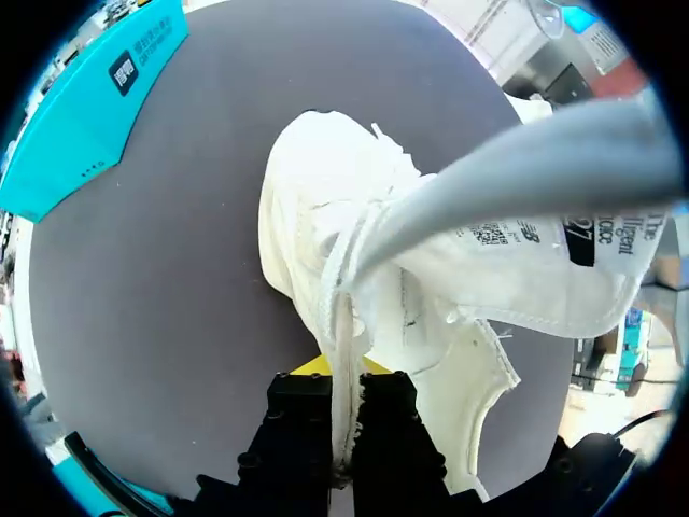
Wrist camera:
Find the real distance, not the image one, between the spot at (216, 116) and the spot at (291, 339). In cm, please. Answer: About 22.7 cm.
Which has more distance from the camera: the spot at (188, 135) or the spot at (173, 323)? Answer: The spot at (188, 135).
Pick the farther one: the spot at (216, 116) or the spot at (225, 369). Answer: The spot at (216, 116).
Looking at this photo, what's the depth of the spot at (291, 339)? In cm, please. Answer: About 15.9 cm.
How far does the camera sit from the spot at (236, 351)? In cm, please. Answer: About 15.0 cm.
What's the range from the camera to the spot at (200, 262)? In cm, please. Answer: About 15.4 cm.
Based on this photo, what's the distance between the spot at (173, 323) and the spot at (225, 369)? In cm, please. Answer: About 5.7 cm.
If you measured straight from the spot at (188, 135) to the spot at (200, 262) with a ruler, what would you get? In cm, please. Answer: About 13.7 cm.
